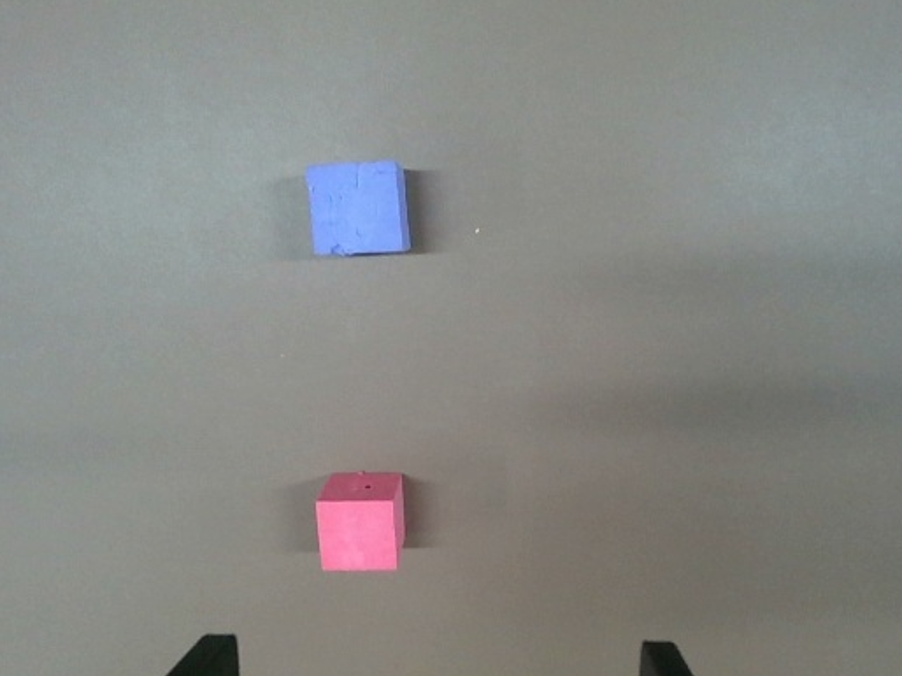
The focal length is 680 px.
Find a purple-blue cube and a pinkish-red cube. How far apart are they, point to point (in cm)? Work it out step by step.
Purple-blue cube: pixel (358, 199), depth ≈ 46.0 cm
Pinkish-red cube: pixel (358, 503), depth ≈ 52.1 cm
Gap in the image plane ≈ 21.3 cm
Depth gap = 52.1 - 46.0 = 6.1 cm
Straight-line distance = √(gap in the image plane² + depth gap²) = √(21.3² + 6.1²) = 22.2 cm
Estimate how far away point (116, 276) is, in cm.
52.8
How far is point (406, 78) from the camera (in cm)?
49.2
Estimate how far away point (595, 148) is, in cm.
50.6
